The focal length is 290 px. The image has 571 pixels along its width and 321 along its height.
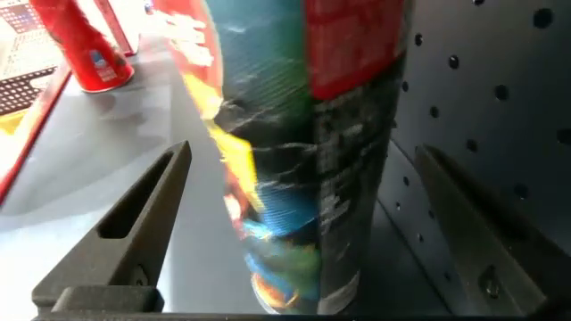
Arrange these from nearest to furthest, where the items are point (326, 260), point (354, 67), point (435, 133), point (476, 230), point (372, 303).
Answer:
point (354, 67)
point (476, 230)
point (326, 260)
point (435, 133)
point (372, 303)

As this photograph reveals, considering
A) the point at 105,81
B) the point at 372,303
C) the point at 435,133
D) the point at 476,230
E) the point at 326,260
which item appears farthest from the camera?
the point at 105,81

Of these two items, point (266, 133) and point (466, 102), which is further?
point (466, 102)

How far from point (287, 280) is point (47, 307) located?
7.7cm

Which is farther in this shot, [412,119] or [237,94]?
[412,119]

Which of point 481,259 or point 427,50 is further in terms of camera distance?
point 427,50

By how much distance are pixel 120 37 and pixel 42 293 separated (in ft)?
1.43

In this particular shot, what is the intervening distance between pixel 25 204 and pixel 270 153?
279 millimetres

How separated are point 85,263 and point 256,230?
0.161 feet

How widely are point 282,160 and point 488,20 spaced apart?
0.09m

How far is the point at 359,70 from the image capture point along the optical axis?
0.207 ft

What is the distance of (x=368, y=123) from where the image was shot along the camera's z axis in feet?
0.24

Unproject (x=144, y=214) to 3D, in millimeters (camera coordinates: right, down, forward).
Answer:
(-38, 15, 82)

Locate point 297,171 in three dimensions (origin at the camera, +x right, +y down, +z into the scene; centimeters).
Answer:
(0.4, 0.3, 7.7)

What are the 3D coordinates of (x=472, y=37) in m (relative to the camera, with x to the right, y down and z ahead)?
(0.069, -0.044, 0.105)

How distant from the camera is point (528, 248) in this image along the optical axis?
0.07 meters

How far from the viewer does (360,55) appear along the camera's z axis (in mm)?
61

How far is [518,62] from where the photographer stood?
9.2cm

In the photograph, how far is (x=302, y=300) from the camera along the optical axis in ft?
0.42

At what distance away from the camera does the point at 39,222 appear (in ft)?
0.77

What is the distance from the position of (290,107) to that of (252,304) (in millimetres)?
163

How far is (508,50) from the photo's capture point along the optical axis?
94 mm

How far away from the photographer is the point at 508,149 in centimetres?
10.4
